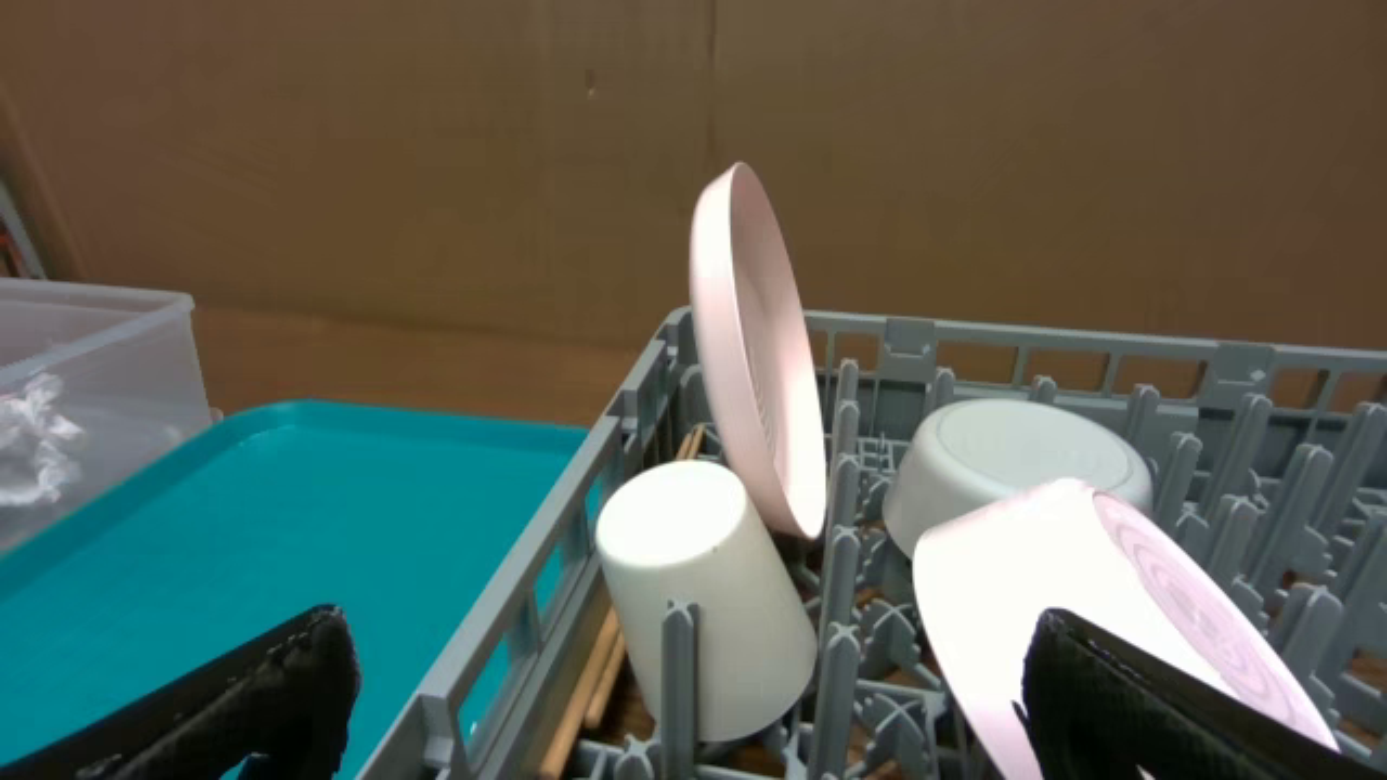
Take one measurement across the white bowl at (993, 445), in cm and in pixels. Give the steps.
Real span ≈ 10.2 cm
Edges: (894, 486), (1126, 442)
Apparent span = √((1126 - 894)² + (486 - 442)²) = 236 px
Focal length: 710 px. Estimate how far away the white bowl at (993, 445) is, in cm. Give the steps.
Depth = focal length · real span / apparent span = 710 · 10.2 / 236 = 30.7 cm
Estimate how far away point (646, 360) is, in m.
0.38
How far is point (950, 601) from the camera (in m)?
0.18
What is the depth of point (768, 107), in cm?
54.4
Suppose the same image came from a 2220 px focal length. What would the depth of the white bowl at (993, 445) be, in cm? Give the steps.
Depth = focal length · real span / apparent span = 2220 · 10.2 / 236 = 95.9 cm
